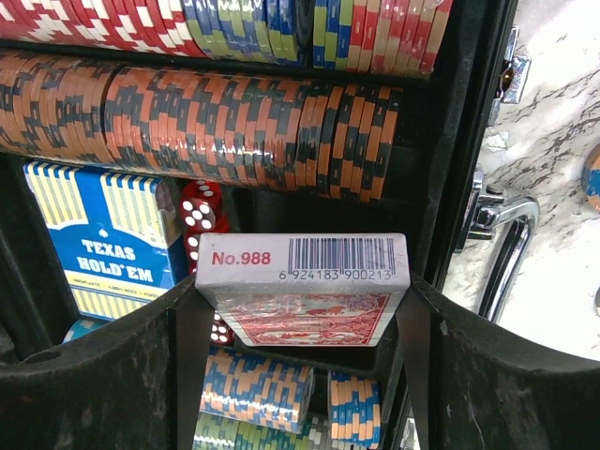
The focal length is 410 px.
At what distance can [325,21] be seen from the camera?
0.105 meters

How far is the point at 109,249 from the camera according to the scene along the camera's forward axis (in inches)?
7.77

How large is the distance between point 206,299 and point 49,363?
6.1 cm

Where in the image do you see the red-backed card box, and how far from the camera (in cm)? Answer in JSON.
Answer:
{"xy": [303, 281], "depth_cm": 11.9}

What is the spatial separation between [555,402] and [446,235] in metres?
0.094

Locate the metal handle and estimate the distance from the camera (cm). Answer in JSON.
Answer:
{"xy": [504, 244], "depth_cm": 17.0}

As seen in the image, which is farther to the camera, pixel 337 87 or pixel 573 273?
pixel 573 273

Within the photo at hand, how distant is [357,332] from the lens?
0.163 metres

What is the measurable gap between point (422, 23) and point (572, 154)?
0.092 meters

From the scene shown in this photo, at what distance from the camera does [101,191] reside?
0.180m

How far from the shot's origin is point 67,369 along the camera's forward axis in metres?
0.064

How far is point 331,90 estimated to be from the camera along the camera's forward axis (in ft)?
0.415

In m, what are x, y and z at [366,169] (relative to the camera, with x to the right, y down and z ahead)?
(0.020, -0.017, 0.123)

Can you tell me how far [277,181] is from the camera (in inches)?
5.37

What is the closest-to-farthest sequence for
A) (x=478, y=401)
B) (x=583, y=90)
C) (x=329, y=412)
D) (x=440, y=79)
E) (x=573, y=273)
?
1. (x=478, y=401)
2. (x=440, y=79)
3. (x=583, y=90)
4. (x=573, y=273)
5. (x=329, y=412)

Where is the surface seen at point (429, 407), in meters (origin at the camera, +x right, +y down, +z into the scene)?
(0.032, 0.045, 0.098)

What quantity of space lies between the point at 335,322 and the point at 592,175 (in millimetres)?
111

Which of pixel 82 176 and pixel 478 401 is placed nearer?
pixel 478 401

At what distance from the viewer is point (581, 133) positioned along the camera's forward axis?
0.145 m
